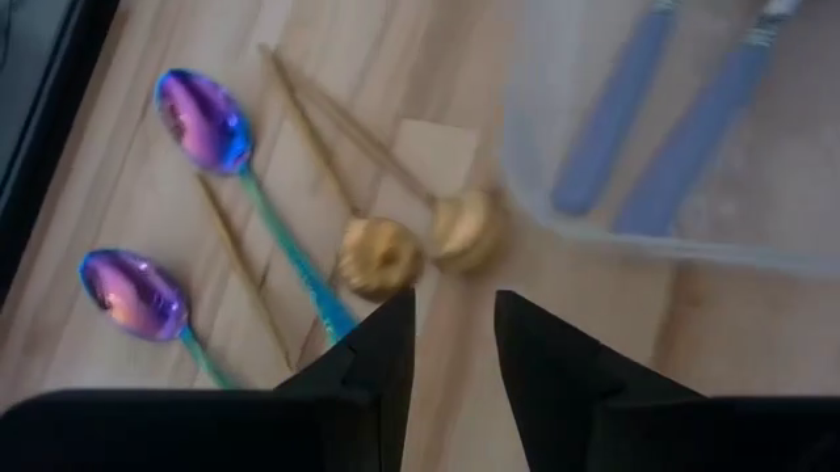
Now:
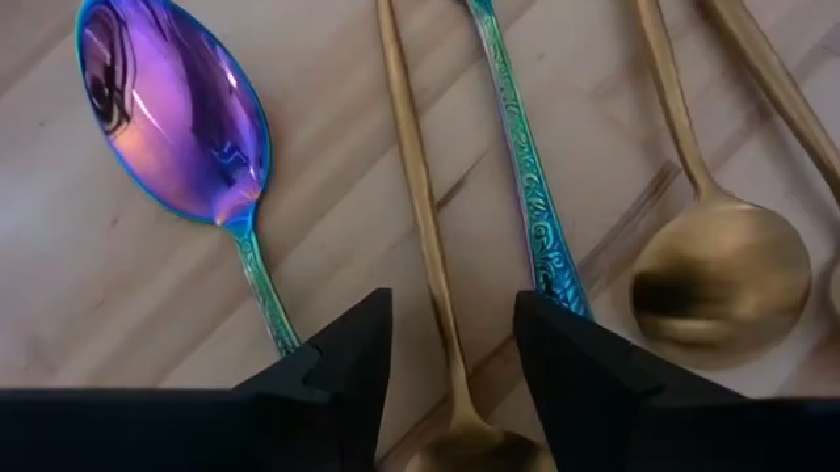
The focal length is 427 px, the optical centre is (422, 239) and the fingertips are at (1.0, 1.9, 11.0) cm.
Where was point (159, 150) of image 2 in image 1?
[130, 313]
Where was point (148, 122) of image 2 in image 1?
[121, 303]
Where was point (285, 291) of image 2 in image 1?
[214, 355]
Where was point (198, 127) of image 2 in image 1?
[144, 296]
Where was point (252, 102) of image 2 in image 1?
[162, 273]
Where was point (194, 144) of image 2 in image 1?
[143, 305]
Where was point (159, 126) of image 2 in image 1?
[125, 303]
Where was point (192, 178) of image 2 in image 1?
[150, 321]
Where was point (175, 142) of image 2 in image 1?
[134, 307]
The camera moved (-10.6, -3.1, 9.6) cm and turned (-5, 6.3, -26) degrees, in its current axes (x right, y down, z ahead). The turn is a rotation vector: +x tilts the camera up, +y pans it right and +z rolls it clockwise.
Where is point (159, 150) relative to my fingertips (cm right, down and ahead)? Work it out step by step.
Match in image 1: (130, 313)
Lens distortion: small
Without the rotation = (130, 313) rotated by (5, -6.3, 26) degrees = (61, 123)
Disparity in x = 61 - 159 = -98 px
Pixels from centre = 61 - 422 = -361 px
Depth = (focal length × move right - pixels from centre × move ahead) / disparity = (427 × (-10.6) - (-361) × 9.6) / (-98) = (-4526.2 - (-3465.6)) / (-98) = -1060.6 / (-98) = 10.8 cm
Right of the camera ≈ -6.8 cm
Down from the camera ≈ -2.3 cm
Offset = (right, down, depth) - fingertips = (-6.8, -2.3, 10.8) - (1.0, 1.9, 11.0) = (-7.8, -4.2, -0.2) cm
Between the fingers? no
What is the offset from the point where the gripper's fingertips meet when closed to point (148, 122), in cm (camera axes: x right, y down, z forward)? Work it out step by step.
Match in image 1: (121, 303)
Lens distortion: too large to triangulate
Depth ≈ 10.2 cm
Right of the camera = (x - centre x) × depth / focal length = (148 - 422) × 10.2 / 427 = -6.5 cm
Down from the camera = (y - centre y) × depth / focal length = (122 - 239) × 10.2 / 427 = -2.8 cm
Offset = (right, down, depth) - fingertips = (-6.5, -2.8, 10.2) - (1.0, 1.9, 11.0) = (-7.5, -4.7, -0.8) cm
Between the fingers? no
